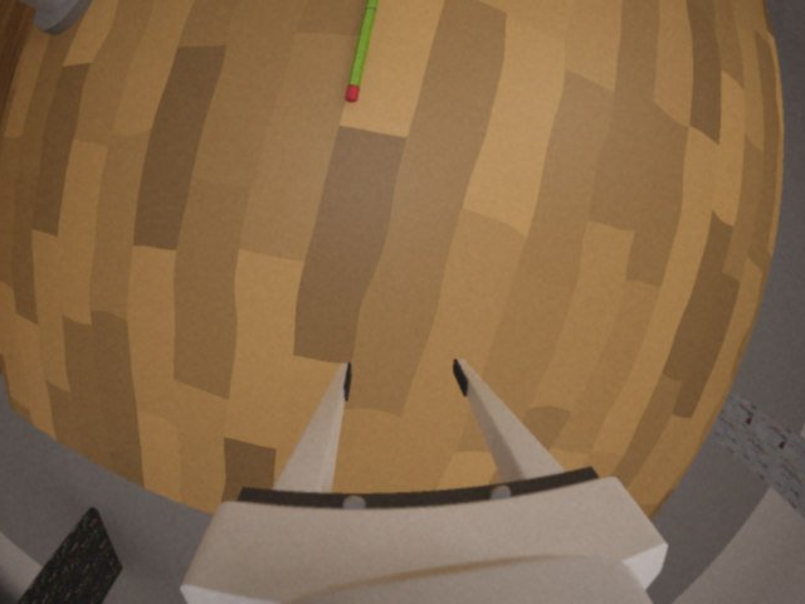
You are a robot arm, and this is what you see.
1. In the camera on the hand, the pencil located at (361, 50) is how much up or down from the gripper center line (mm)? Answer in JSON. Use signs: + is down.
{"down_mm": -181}
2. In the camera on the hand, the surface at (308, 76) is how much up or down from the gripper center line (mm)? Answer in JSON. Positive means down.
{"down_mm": -167}
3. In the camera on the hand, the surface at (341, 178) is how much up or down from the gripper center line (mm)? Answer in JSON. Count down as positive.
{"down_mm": -94}
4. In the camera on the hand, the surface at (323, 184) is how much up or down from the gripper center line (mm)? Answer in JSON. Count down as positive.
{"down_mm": -91}
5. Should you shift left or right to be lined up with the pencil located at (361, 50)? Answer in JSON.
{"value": "left"}
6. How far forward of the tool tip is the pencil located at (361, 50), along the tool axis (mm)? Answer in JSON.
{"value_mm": 68}
